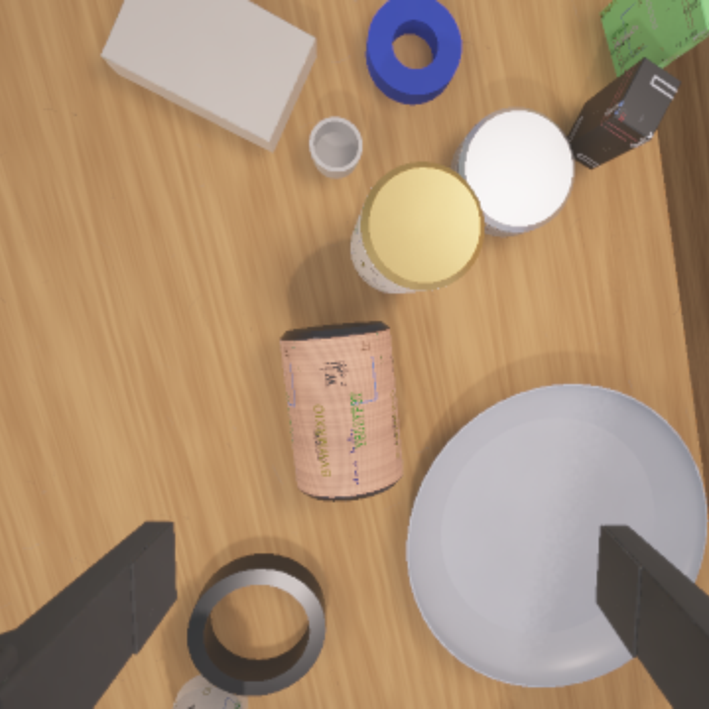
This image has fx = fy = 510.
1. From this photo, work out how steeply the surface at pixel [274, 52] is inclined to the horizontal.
Approx. 0 degrees
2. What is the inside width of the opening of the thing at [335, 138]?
Approx. 3.0 cm
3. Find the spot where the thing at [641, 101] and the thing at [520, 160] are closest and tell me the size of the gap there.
Approx. 0.8 cm
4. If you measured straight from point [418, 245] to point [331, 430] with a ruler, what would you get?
Approx. 12.7 cm
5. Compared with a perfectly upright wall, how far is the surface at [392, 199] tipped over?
Approx. 90 degrees
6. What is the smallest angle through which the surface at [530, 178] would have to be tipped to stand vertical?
Approx. 90 degrees
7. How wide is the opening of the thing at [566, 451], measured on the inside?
Approx. 24.2 cm
